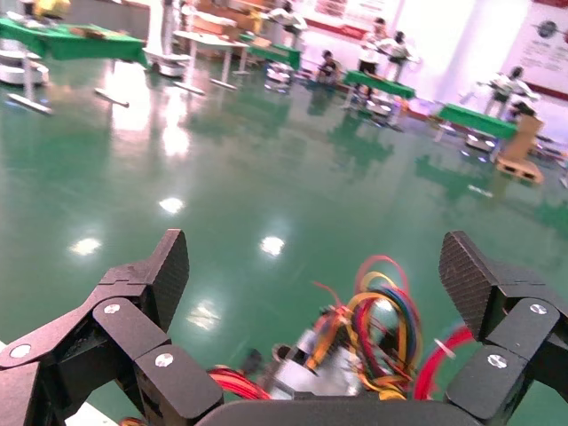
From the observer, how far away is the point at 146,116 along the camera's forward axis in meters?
3.27

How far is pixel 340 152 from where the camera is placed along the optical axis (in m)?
3.52

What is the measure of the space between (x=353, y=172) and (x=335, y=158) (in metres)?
0.27

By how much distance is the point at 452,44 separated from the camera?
4.93m

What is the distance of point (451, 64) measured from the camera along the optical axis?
502.6 cm

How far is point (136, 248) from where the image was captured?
1849mm

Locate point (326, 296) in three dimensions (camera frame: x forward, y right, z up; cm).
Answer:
(183.5, 20.0, -39.9)

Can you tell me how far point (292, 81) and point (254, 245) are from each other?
392.7 cm

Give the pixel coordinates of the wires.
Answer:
(380, 323)

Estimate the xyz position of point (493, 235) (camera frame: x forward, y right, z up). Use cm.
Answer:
(281.7, 153.8, -16.7)

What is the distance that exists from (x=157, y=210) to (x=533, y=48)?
16.446 ft

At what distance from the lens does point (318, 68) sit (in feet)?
17.97

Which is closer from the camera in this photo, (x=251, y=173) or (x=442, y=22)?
(x=251, y=173)

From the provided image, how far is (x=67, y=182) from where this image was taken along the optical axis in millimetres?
2190

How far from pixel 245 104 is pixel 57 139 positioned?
2015 millimetres

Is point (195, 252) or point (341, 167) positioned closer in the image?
point (195, 252)

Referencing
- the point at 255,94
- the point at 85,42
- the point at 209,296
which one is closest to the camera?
the point at 209,296

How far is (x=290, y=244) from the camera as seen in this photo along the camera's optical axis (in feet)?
7.03
